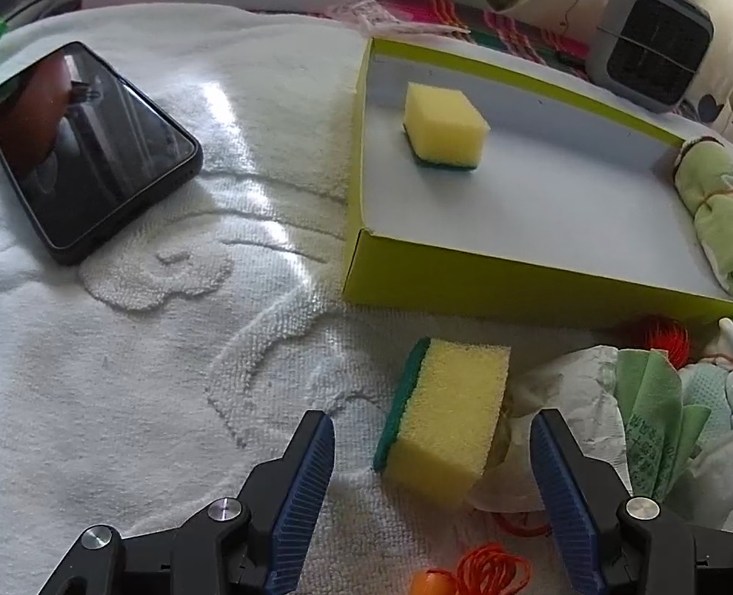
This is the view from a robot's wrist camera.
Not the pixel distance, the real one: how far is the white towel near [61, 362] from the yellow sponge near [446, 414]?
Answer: 12.3 cm.
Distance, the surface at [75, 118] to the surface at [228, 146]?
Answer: 8.2 cm.
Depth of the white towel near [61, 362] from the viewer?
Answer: 12.6 cm.
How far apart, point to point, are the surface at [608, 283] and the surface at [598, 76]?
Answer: 33.6 cm.
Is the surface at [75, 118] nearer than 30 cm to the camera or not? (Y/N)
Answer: Y.
